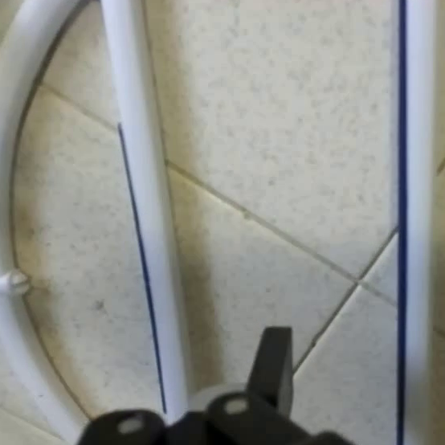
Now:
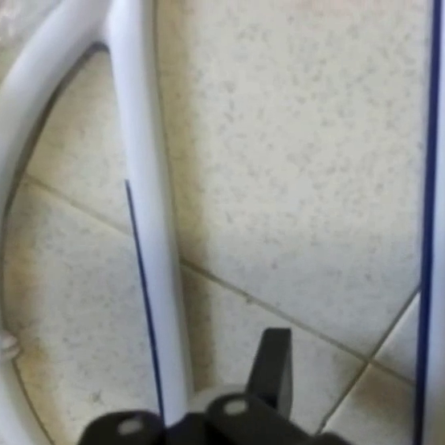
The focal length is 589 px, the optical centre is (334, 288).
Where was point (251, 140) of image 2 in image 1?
[253, 56]
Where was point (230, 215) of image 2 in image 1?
[232, 130]
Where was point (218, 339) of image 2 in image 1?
[216, 253]
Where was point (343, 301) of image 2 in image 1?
[336, 221]
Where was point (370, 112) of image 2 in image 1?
[367, 31]
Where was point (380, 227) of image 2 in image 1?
[373, 148]
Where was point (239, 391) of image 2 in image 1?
on the gripper
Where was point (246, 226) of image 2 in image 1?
[246, 142]
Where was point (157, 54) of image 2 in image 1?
out of view
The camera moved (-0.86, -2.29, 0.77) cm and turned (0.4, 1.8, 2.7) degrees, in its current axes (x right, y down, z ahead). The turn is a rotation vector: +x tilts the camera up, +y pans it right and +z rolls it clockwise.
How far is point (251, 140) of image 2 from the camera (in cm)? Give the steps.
Same point in image 1: (253, 56)
Lens distortion: small
With the camera's turn undone = (253, 56) rotated by (-0.4, -1.8, -2.7) degrees = (224, 64)
Parallax in y = 64 - 140 = -76 px
Pixels from centre = 64 - 288 = -224 px
Depth = (focal length × move down - pixels from centre × move ahead) / parallax = (589 × (-2.29) - (-224) × 0.77) / (-76) = (-1348.81 - (-172.48)) / (-76) = -1176.33 / (-76) = 15.5 cm
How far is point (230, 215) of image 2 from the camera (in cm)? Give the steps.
Same point in image 1: (232, 130)
Lens distortion: small
With the camera's turn undone = (232, 130) rotated by (-0.4, -1.8, -2.7) degrees = (206, 139)
Parallax in y = 139 - 215 = -76 px
Pixels from centre = 139 - 288 = -149 px
Depth = (focal length × move down - pixels from centre × move ahead) / parallax = (589 × (-2.29) - (-149) × 0.77) / (-76) = (-1348.81 - (-114.73)) / (-76) = -1234.08 / (-76) = 16.2 cm
